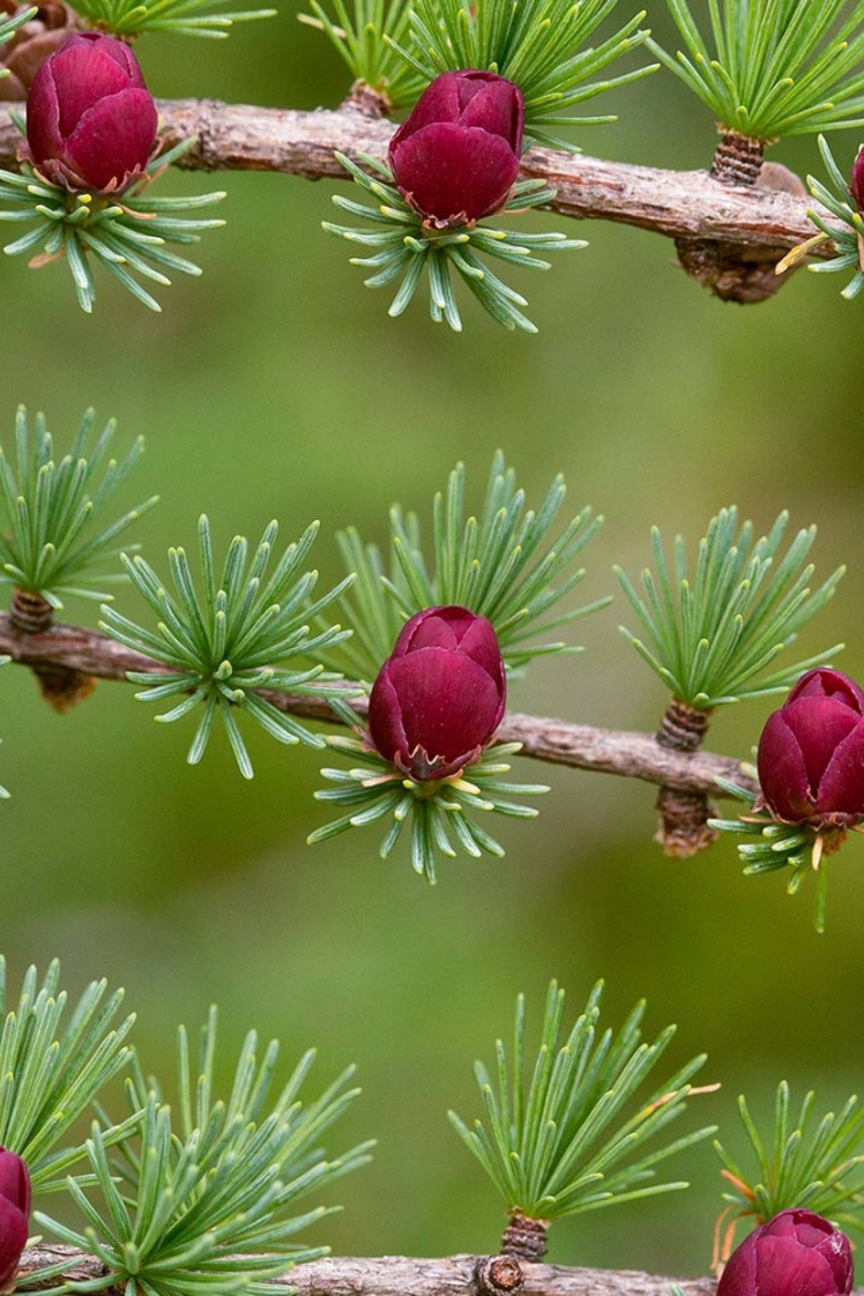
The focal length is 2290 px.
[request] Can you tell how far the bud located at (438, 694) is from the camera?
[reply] around 0.160 meters
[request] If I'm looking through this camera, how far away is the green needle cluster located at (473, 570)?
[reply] around 0.179 meters
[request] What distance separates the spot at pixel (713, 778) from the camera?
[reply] around 0.179 meters
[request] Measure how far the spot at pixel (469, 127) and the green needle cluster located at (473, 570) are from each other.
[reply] around 0.037 meters
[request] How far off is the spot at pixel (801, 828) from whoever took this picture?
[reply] around 0.167 meters
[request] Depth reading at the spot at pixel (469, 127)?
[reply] around 0.157 meters
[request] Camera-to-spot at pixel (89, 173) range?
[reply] around 0.159 meters
